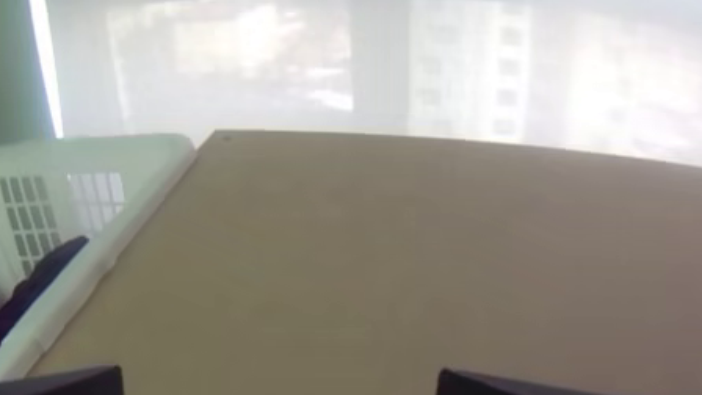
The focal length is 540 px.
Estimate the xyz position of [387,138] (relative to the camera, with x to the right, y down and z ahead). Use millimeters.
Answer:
(39, -62, 571)

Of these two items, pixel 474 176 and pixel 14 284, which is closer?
pixel 474 176

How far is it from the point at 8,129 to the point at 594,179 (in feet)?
3.237

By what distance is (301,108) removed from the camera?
2.600 feet

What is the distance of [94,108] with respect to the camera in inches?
32.92

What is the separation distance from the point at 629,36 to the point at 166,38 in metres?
0.680

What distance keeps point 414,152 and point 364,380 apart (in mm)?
305

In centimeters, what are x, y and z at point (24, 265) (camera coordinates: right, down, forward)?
(-44.2, 8.7, 63.6)

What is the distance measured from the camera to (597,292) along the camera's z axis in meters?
0.339

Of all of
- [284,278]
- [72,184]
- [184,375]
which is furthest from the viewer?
[72,184]

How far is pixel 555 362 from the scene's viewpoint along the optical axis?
0.925ft

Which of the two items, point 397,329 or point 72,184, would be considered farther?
point 72,184

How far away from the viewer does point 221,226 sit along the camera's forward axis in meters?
0.413

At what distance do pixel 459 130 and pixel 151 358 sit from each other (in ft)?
1.974

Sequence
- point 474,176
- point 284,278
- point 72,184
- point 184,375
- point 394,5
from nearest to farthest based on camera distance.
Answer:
1. point 184,375
2. point 284,278
3. point 474,176
4. point 72,184
5. point 394,5

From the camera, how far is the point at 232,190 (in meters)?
0.469

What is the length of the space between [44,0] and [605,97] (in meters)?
0.895

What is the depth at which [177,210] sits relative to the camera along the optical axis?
0.437 m

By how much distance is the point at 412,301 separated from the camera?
1.090 feet

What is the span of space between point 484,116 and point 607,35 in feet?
0.731

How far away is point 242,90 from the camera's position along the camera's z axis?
0.788 m

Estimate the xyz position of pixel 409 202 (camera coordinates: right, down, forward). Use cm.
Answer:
(4.9, 0.4, 44.7)

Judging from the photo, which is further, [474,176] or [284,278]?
[474,176]
